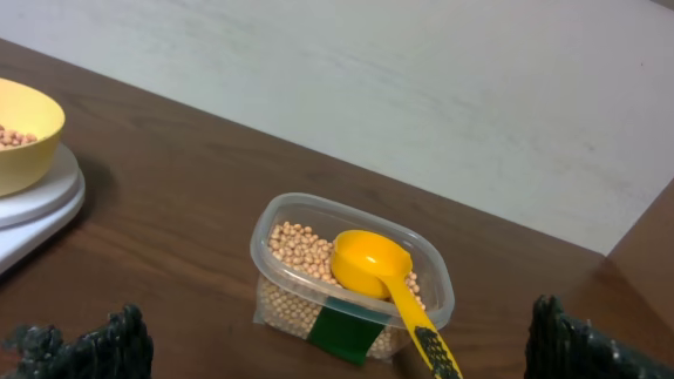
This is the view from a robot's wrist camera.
The yellow scoop located at (370, 262) sits 21.7 centimeters from the gripper's fingertips.
To center on the pale-yellow bowl located at (0, 171), the arm must translate left.
Measured from the fingertips, the white scale located at (11, 222) is 27.7 centimeters away.
The pale-yellow bowl located at (0, 171) lies ahead of the gripper tips, along the gripper axis, by 15.5 centimeters.
